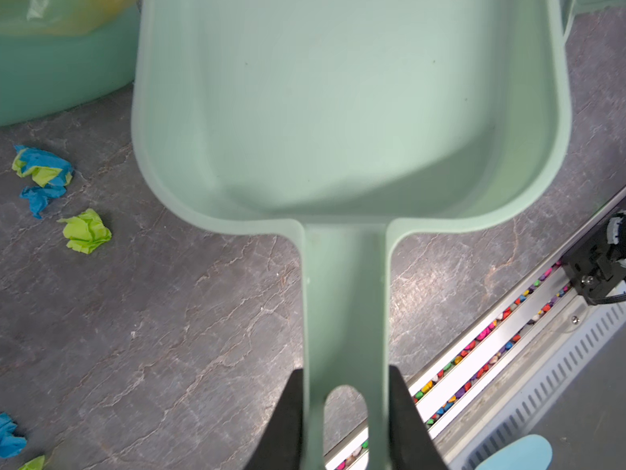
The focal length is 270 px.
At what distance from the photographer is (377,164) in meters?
0.110

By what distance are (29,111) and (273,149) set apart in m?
0.259

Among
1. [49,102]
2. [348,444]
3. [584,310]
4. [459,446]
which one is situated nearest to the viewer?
[348,444]

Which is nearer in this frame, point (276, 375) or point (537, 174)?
point (537, 174)

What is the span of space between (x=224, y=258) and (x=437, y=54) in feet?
0.769

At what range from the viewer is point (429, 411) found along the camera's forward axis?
0.945ft

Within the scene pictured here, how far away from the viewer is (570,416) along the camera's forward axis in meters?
0.301

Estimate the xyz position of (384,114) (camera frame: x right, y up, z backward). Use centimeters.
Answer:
(3.0, 4.6, -10.9)

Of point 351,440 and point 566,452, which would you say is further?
point 566,452

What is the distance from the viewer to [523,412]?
0.969 ft

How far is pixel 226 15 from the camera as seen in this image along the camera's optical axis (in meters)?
0.116

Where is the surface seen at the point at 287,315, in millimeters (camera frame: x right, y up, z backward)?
(-24, -75, -276)

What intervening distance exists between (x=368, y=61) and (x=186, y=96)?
7.5 cm

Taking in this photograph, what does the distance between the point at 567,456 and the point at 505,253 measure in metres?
0.238

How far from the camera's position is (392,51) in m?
0.108

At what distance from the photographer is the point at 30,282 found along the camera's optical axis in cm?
25.7

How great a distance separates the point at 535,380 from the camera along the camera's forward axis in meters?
0.300

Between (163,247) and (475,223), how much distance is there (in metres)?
0.270

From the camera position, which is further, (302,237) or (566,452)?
(566,452)

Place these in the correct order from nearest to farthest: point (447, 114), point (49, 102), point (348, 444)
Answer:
point (348, 444) < point (447, 114) < point (49, 102)

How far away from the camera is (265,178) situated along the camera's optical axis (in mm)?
116

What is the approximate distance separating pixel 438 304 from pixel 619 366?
0.892 feet

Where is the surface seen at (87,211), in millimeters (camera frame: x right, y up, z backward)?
(-194, 19, -255)
